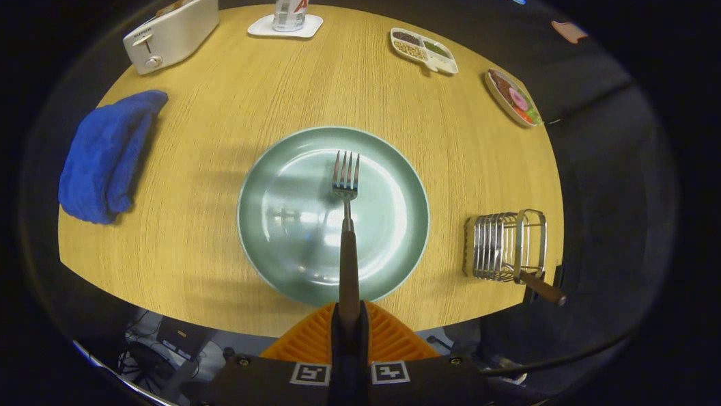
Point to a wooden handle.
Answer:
[543,288]

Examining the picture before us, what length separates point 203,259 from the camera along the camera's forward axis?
178mm

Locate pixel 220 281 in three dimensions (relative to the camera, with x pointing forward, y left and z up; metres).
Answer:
(0.180, 0.141, -0.088)

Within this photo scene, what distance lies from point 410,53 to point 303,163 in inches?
13.00

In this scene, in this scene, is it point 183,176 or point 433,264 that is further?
point 433,264

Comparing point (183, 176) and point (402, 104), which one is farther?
point (402, 104)

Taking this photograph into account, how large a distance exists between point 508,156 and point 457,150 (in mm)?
151

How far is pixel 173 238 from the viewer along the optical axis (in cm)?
17.0

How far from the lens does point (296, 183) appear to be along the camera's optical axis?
8.39 inches

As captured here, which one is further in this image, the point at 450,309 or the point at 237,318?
the point at 450,309

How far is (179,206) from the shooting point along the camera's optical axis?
17.8 cm

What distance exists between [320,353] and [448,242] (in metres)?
0.239

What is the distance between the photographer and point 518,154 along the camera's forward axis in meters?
0.379

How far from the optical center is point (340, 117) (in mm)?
256

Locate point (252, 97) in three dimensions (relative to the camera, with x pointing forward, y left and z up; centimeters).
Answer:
(22.4, 13.0, 15.2)

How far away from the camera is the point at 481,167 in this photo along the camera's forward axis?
1.062 ft

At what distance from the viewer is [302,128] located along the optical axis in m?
0.238

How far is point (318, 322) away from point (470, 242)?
235 mm
